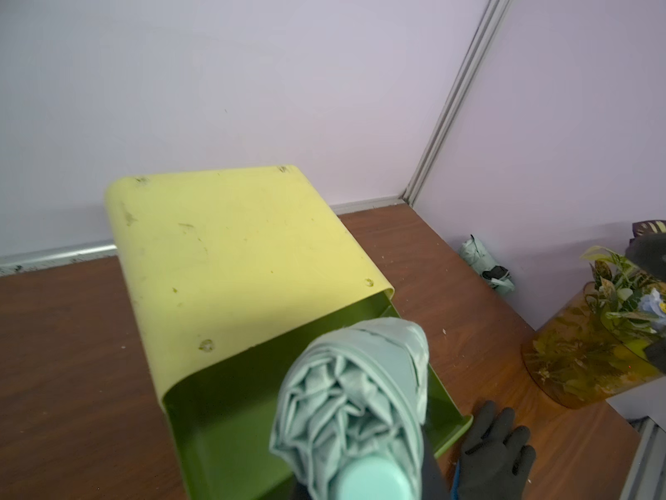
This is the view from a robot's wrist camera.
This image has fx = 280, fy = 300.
The z-distance from the camera to pixel (555,56) is 530 mm.
The z-distance from the camera to pixel (478,349) is 521 mm.
The z-distance from the camera to pixel (522,156) is 598 mm.
The z-distance from the camera to pixel (174,36) is 387 mm.
